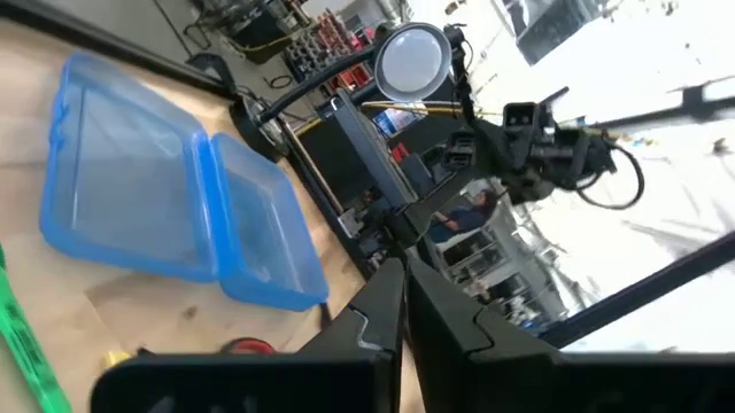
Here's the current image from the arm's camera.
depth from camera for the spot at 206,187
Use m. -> 0.359 metres
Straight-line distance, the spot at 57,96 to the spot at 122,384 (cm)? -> 29.8 centimetres
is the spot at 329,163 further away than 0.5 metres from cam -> Yes
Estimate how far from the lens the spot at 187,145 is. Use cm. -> 37.8 centimetres
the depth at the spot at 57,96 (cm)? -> 24.8 centimetres
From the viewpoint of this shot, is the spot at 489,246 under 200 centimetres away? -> No
